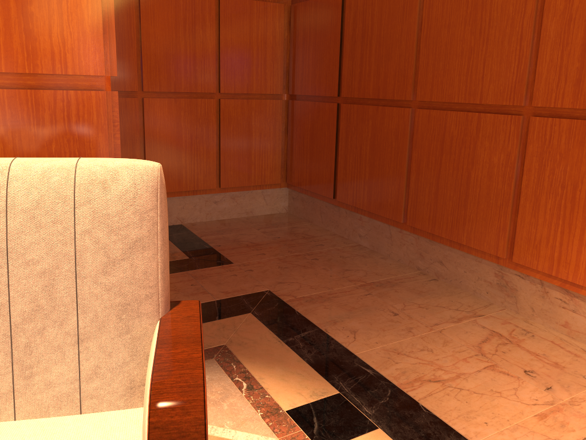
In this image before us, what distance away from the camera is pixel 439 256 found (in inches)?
125

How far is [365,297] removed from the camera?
9.44ft

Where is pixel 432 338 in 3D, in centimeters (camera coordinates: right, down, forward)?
(67, 66, 242)

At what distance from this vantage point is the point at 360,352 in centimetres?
228

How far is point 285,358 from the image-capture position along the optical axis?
2203 mm

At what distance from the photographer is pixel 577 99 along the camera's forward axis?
2.29 metres

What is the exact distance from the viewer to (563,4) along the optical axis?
2.31 metres

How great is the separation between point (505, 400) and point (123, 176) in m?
1.65

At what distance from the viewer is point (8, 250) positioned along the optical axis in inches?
45.6

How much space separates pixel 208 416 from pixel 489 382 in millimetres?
1132

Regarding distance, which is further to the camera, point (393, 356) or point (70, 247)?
point (393, 356)

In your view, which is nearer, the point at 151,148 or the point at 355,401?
the point at 355,401

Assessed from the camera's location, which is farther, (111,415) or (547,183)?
(547,183)

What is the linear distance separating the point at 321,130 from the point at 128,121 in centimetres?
151

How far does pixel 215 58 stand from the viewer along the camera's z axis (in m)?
4.11

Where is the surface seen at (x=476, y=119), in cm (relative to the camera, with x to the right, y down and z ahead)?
(101, -44, 278)

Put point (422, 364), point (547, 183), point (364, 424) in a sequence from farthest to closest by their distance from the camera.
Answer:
point (547, 183) → point (422, 364) → point (364, 424)

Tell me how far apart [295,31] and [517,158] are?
2396 mm

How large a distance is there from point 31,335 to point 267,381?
107cm

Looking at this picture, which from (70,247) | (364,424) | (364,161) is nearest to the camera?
(70,247)

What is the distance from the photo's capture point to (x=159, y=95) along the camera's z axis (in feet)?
13.0

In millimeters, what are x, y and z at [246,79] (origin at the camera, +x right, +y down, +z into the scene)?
(-394, -1010, 4279)

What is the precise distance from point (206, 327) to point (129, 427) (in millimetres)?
1301
